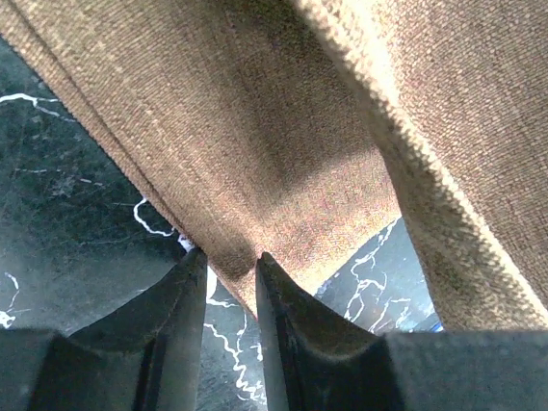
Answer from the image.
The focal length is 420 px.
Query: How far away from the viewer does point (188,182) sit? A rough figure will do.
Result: 12 centimeters.
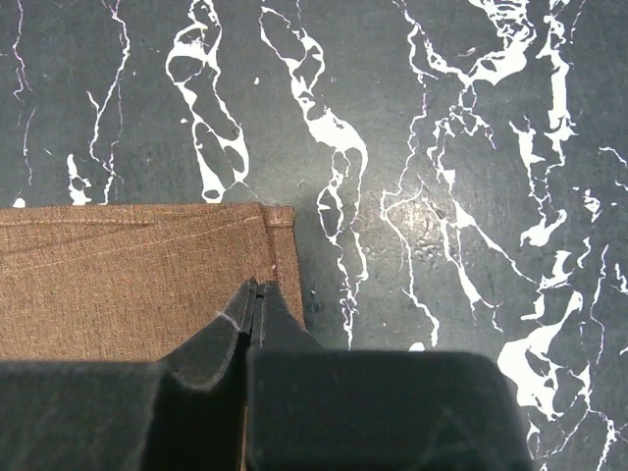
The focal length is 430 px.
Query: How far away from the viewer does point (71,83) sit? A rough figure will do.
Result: 20 centimeters.
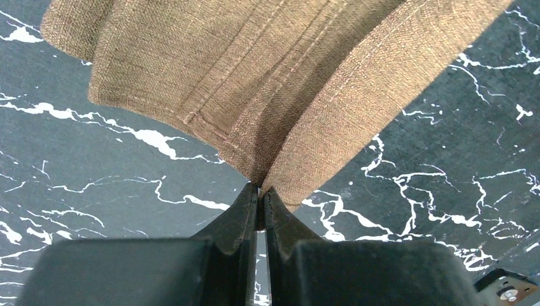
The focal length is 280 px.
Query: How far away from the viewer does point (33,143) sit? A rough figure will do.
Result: 16 centimeters.
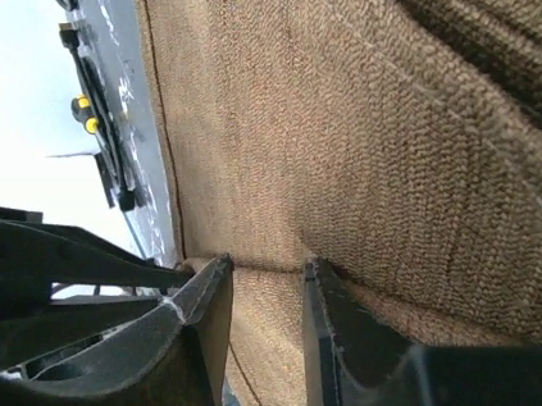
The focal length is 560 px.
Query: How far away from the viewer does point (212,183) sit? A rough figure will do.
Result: 22 centimeters.
